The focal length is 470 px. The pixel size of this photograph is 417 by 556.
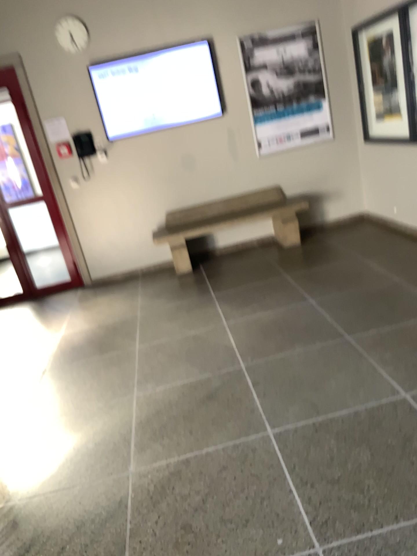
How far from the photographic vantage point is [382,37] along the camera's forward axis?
4.21 meters

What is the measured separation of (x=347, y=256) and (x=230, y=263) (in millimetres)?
1211

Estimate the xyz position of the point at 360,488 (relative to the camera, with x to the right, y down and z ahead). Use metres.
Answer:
(0.59, 0.82, 1.81)

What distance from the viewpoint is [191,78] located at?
15.9 ft

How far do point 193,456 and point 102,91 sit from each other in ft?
12.6

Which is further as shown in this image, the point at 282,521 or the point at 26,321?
the point at 26,321

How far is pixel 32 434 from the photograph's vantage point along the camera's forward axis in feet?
8.77

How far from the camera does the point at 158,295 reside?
4.48 m

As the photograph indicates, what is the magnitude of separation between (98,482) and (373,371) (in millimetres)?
1512

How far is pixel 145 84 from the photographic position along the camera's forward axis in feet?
15.7

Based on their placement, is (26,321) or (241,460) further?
(26,321)

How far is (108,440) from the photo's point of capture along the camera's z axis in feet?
8.07

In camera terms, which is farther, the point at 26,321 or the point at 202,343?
the point at 26,321

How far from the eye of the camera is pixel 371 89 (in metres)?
4.54

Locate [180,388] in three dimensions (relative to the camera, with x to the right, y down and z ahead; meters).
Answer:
(-0.17, 0.67, 2.78)

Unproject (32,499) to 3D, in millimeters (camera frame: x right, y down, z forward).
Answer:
(-821, 1037, 2172)

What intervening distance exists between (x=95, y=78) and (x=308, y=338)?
3.43 m

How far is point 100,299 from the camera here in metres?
4.76

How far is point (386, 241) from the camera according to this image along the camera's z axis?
452 centimetres

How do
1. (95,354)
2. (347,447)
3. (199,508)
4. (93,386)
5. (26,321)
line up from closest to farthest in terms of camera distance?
(199,508) → (347,447) → (93,386) → (95,354) → (26,321)

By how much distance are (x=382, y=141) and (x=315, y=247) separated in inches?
47.8

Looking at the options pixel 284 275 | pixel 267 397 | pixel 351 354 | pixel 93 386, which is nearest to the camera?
pixel 267 397

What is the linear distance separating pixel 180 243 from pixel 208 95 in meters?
1.60
